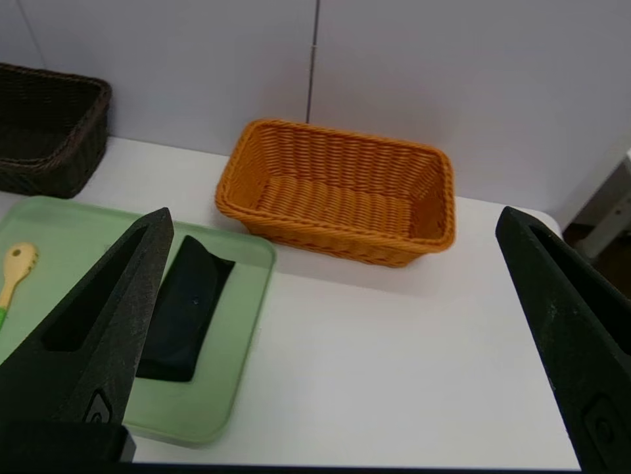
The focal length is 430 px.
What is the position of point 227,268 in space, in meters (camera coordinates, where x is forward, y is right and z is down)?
(0.533, -0.111, 0.039)

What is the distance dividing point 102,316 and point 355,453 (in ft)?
1.324

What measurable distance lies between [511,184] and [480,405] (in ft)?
1.089

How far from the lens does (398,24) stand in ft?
1.615

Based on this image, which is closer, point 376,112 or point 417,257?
point 417,257

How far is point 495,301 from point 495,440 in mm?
171

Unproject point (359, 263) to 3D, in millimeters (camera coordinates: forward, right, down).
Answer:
(565, 57, 35)

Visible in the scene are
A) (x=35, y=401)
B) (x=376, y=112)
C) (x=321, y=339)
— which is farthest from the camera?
(x=376, y=112)

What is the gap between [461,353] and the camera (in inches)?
19.54

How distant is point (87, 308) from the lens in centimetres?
7.9

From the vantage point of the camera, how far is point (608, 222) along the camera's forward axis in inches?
36.35

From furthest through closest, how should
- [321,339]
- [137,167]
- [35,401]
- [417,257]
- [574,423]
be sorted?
[137,167]
[417,257]
[321,339]
[574,423]
[35,401]

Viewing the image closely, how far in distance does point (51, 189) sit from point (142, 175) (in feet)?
0.408

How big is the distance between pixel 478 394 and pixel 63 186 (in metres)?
0.584

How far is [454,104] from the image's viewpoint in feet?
1.833

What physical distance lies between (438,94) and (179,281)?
395mm

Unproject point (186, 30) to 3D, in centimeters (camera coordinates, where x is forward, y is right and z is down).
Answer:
(54.1, -16.6, -26.5)

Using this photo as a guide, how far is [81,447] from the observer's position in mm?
50

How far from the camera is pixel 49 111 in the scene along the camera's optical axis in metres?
0.647

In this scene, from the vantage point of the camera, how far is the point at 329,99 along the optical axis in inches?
22.90

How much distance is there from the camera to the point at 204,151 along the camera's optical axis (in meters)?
0.686

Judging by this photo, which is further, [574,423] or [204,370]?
[204,370]

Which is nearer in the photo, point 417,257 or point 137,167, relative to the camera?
point 417,257
